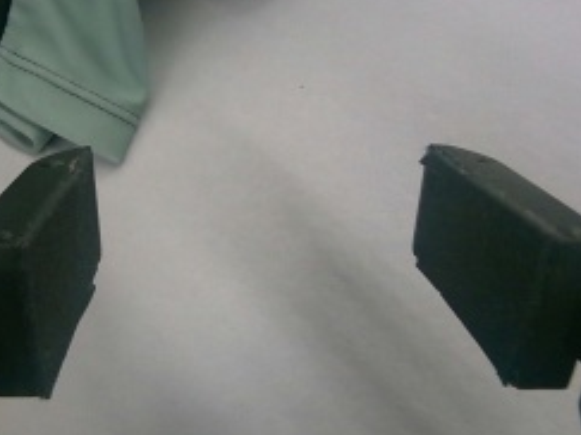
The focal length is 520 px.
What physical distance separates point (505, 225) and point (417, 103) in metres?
0.088

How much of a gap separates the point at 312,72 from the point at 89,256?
103 mm

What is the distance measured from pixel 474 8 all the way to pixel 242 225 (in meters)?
0.104

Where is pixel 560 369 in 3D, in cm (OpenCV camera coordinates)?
(3.9, 2.2, 8.2)

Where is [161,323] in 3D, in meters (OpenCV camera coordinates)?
(-0.036, 0.030, 0.144)

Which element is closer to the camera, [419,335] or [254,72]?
[419,335]

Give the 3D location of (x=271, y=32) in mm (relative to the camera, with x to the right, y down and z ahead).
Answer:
(-7, -63, 175)

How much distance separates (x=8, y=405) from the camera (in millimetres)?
137

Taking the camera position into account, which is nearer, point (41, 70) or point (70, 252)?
point (70, 252)

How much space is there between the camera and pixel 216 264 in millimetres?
149

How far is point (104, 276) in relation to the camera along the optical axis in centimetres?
14.9

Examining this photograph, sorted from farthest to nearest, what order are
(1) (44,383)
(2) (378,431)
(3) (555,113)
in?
(3) (555,113)
(2) (378,431)
(1) (44,383)

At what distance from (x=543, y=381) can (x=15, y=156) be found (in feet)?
0.520

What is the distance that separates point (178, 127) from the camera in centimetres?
16.4

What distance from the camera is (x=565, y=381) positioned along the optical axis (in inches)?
3.28

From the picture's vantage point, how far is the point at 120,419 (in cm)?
13.6

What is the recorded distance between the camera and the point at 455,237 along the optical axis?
3.74 inches

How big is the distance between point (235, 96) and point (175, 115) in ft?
0.067

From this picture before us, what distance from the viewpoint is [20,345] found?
6.9cm

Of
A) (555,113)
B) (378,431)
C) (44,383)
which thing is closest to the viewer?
(44,383)

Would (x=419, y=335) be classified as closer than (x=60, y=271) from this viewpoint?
No

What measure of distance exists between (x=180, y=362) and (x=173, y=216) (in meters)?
0.042

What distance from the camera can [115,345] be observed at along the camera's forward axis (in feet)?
0.466
